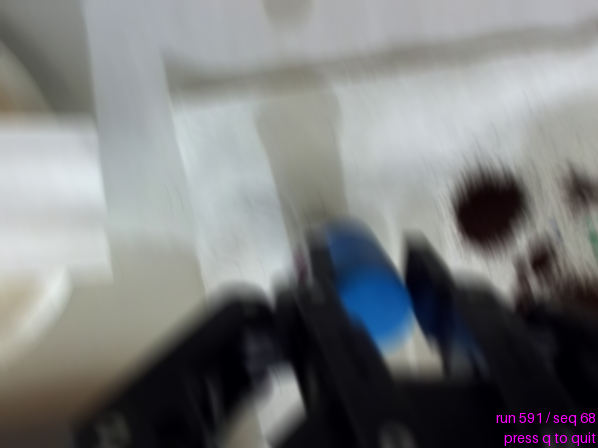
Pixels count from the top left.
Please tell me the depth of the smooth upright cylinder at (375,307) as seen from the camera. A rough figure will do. Approx. 16 centimeters.
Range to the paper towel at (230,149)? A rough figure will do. Approx. 26 centimeters.
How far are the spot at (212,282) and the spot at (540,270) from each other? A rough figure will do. Approx. 21 centimeters.
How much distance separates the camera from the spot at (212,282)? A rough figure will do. Approx. 28 centimeters.
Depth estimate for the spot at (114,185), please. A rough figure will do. Approx. 26 centimeters.
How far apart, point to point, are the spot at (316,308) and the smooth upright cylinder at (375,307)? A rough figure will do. Approx. 4 centimeters.
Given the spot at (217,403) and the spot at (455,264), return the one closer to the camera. The spot at (217,403).
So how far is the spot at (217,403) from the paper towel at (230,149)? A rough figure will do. Approx. 18 centimeters.
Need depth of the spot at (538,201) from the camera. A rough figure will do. Approx. 29 centimeters.
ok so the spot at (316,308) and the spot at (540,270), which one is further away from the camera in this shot The spot at (540,270).
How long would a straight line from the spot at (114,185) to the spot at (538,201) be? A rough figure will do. Approx. 25 centimeters.
